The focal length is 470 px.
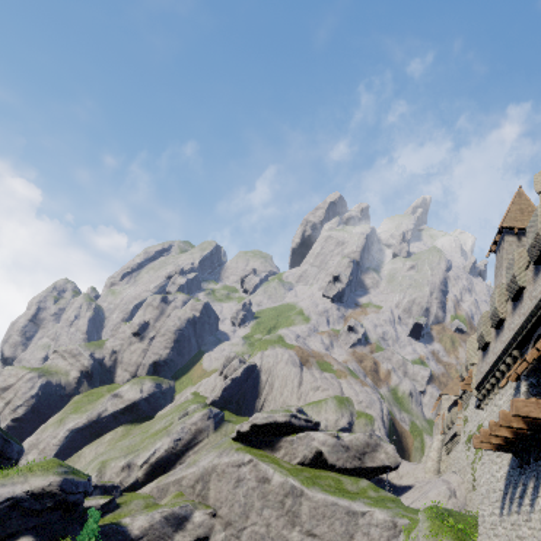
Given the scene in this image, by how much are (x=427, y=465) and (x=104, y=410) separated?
49.0 meters

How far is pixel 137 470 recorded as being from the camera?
52.8 meters

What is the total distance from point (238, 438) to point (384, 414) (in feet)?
97.9

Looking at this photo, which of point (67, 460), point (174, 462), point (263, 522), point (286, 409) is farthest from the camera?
point (67, 460)

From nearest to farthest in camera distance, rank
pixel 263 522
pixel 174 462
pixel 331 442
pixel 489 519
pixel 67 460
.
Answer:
pixel 489 519, pixel 263 522, pixel 331 442, pixel 174 462, pixel 67 460

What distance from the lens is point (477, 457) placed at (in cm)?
3972

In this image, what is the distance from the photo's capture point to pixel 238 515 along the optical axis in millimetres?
42568

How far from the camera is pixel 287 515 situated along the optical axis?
1573 inches

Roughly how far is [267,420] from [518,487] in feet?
116

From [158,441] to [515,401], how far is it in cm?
5128

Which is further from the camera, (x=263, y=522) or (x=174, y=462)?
(x=174, y=462)

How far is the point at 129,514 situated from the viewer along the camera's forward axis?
43128 millimetres

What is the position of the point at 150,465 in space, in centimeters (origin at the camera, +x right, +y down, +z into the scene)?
(-1409, 2355, 5411)

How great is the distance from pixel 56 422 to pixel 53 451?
4.91 meters

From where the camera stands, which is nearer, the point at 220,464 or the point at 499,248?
the point at 499,248

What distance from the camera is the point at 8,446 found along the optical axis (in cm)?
4373

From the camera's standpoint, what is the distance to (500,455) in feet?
64.7

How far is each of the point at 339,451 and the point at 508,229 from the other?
28491 mm

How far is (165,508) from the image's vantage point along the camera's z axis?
42.3 metres

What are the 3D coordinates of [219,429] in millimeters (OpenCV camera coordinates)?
(-6954, 22405, 62912)

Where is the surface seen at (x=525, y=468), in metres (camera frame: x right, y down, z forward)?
(9.83, 7.66, 16.04)

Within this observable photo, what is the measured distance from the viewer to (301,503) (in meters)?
39.9

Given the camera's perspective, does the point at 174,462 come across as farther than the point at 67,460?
No
